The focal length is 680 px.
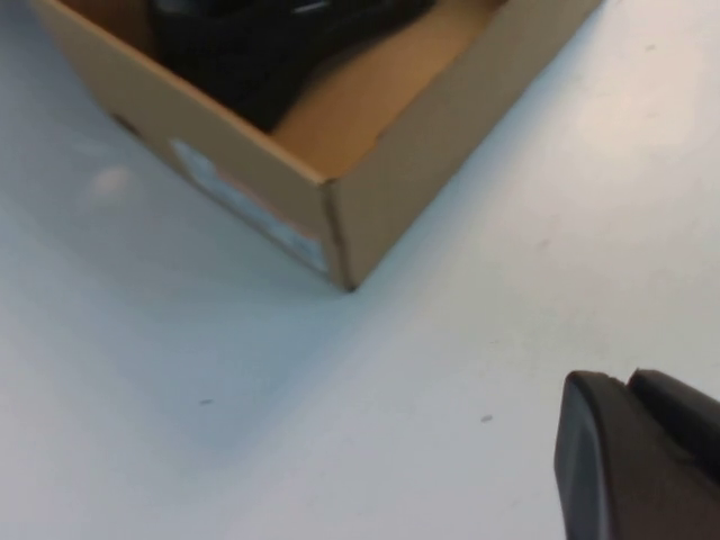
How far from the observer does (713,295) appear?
0.401m

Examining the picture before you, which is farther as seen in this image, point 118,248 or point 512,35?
point 118,248

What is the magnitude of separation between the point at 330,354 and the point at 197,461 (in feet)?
0.319

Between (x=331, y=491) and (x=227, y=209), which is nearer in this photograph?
(x=331, y=491)

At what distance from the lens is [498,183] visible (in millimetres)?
444

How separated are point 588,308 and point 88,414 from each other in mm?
304

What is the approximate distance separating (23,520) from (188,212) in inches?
8.24

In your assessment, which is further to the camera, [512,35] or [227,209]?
[227,209]

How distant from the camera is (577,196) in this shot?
0.435 meters

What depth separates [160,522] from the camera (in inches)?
15.08

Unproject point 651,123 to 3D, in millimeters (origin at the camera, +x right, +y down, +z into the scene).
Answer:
(194, -106, 452)

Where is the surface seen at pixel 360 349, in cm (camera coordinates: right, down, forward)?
(0.3, 3.9, 40.8)

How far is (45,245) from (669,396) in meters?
0.440

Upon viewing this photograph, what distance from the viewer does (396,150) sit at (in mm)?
332

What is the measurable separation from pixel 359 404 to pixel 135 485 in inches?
5.33

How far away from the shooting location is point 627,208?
428 millimetres

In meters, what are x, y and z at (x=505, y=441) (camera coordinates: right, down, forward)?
(0.083, 0.087, 0.378)

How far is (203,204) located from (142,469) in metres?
0.174

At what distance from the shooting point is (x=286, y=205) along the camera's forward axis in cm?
34.7

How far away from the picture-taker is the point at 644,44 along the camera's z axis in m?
0.478

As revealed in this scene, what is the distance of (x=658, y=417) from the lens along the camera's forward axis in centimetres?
9.4
